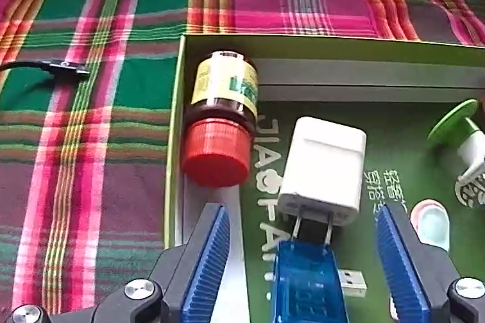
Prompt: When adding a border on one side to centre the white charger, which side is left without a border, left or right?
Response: left

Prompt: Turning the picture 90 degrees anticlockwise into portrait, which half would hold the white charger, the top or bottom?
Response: top

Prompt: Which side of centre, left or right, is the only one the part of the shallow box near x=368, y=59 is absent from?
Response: left

